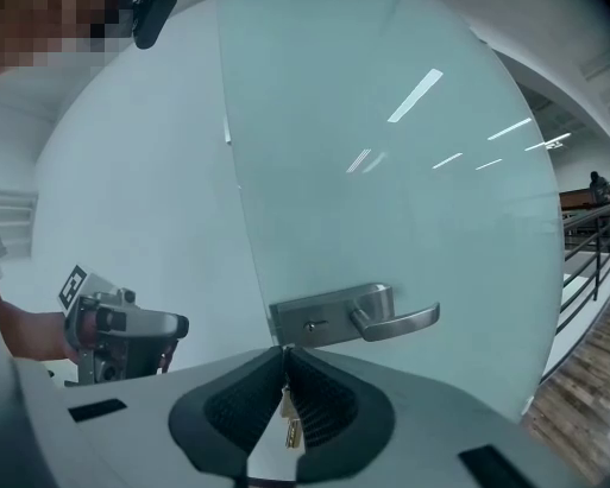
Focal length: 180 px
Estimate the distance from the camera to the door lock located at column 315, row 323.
Around 23.1 cm
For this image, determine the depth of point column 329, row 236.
Around 25.3 cm
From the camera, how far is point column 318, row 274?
Around 25.0 cm
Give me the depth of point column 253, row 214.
Around 24.5 cm
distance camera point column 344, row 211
Around 25.6 cm
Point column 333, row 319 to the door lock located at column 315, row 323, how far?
Around 2.5 cm
